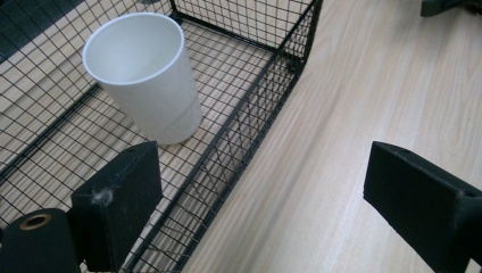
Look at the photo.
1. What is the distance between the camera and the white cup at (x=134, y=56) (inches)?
8.6
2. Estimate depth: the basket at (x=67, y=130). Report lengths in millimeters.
269
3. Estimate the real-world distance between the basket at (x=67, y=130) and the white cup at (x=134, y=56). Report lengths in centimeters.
12.6
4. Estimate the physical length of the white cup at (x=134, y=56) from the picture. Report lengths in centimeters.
11.3
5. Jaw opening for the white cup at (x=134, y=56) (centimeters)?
6.4
